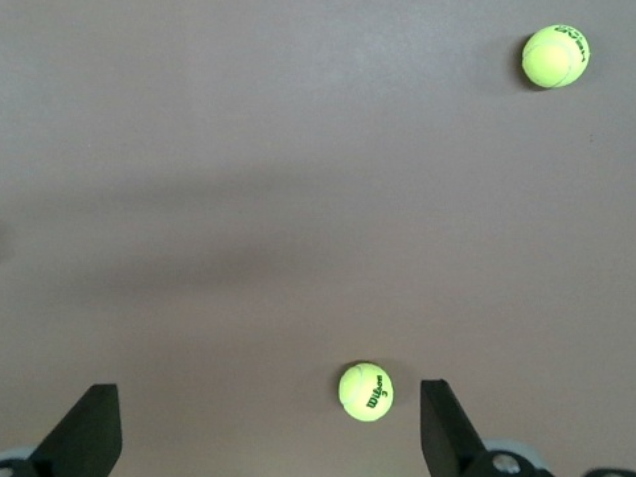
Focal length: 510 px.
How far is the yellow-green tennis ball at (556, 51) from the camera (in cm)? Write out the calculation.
True size ≈ 6.6 cm
Opposite edges: (556, 25), (556, 87)
Apparent size = 87 - 25 = 62 px
Depth = focal length * true size / apparent size = 510 * 6.6 / 62 = 54.3 cm
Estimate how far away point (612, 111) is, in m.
0.60
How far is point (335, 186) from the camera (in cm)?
62.8
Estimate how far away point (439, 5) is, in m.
0.58
